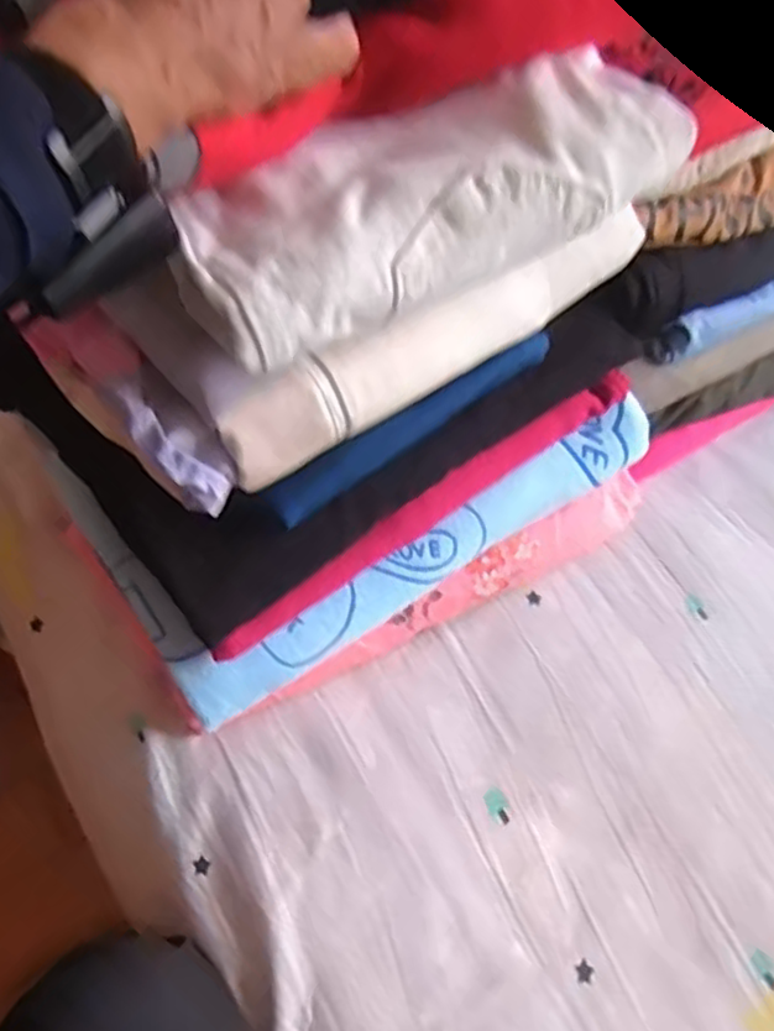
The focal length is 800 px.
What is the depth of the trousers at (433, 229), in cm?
38.5
